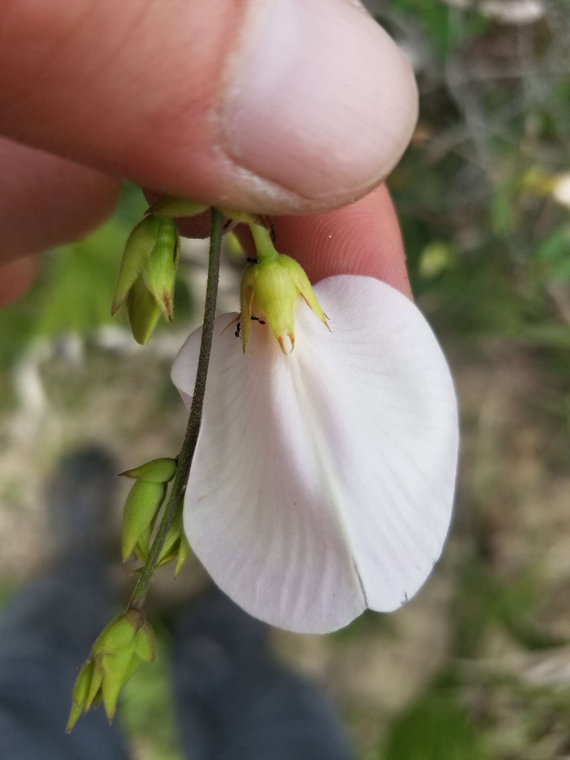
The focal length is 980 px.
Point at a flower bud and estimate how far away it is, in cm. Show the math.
Pixel: (147, 275)
Endpoints: (137, 340), (158, 216)
Size in pixels = √((158 - 137)² + (340 - 216)²) = 126 px
Actual size ≈ 1.0 cm
Distance = focal length · actual size / size in pixels = 980 · 1.0 / 126 = 7.8 cm
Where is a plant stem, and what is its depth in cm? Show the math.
Pixel: (192, 418)
Endpoints: (140, 606), (219, 214)
Size in pixels = √((219 - 140)² + (606 - 214)²) = 400 px
Actual size ≈ 3.4 cm
Distance = focal length · actual size / size in pixels = 980 · 3.4 / 400 = 8.3 cm
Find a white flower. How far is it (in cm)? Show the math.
Pixel: (324, 457)
Endpoints: (290, 628), (357, 278)
Size in pixels = √((357 - 290)² + (628 - 278)²) = 356 px
Actual size ≈ 3.2 cm
Distance = focal length · actual size / size in pixels = 980 · 3.2 / 356 = 8.8 cm
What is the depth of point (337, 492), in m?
0.09
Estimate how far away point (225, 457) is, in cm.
8.9
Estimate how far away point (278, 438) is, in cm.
8.9
